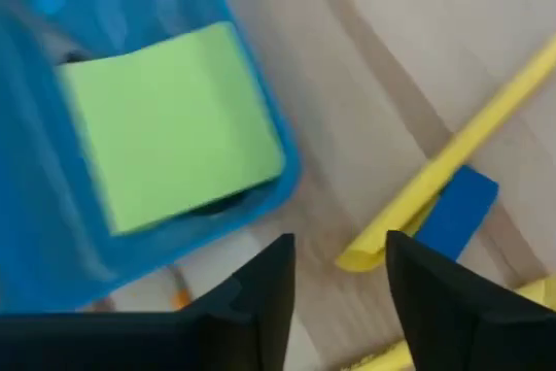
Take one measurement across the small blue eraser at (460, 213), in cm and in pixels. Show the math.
True size: about 2.0 cm
Opposite edges: (438, 200), (479, 225)
Size in the image = sqrt((479 - 438)^2 + (225 - 200)^2) = 48 px
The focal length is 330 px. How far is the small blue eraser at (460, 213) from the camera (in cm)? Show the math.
Depth = focal length * true size / size in the image = 330 * 2.0 / 48 = 13.8 cm
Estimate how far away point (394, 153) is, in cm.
15.4
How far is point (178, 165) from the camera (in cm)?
14.0
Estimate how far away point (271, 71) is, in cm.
16.7
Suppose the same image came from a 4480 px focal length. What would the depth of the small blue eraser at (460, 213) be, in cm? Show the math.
Depth = focal length * true size / size in the image = 4480 * 2.0 / 48 = 186.7 cm
